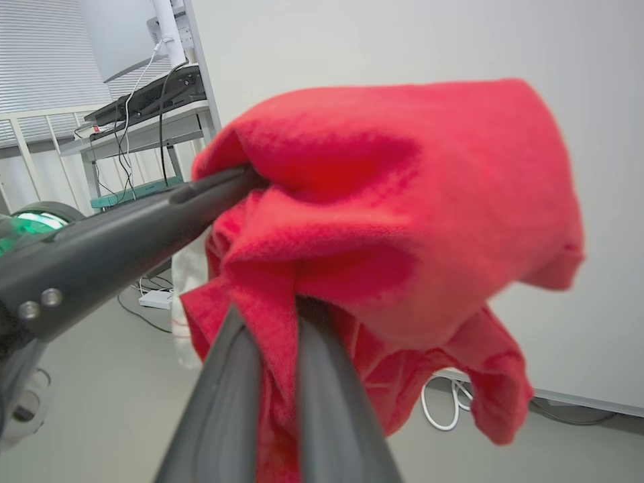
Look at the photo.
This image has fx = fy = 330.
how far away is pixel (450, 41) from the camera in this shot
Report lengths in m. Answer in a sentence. From where the picture was taken, pixel (450, 41) is about 0.529m away.
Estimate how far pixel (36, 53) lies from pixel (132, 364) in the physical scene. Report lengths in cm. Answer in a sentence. The straight-line distance between pixel (132, 364) and pixel (36, 53) is 192.4cm.
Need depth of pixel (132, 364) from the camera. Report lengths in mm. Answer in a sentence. From where the picture was taken, pixel (132, 364) is about 1055mm away.
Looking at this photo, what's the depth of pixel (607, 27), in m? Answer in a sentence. Seen from the camera, pixel (607, 27) lies at a depth of 0.446m.
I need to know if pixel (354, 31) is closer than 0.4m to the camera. Nope.
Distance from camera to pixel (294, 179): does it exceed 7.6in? Nope.
